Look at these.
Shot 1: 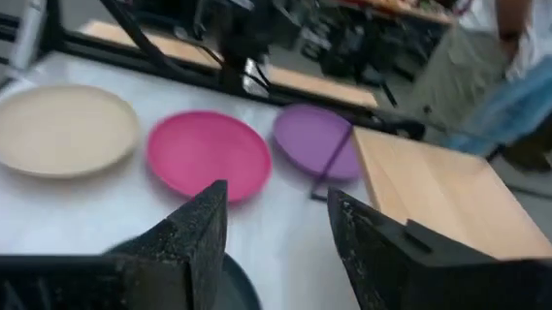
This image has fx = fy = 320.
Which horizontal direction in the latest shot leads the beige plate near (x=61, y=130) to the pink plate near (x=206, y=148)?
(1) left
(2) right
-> 2
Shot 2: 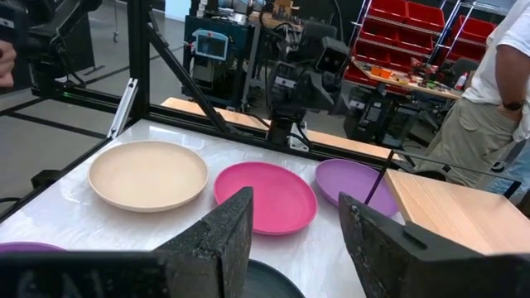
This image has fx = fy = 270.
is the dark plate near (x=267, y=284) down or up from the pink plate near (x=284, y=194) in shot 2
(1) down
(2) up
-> 1
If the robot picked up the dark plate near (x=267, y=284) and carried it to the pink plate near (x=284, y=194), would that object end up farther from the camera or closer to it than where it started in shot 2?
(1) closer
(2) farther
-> 2
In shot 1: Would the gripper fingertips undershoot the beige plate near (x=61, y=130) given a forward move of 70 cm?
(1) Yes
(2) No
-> 2
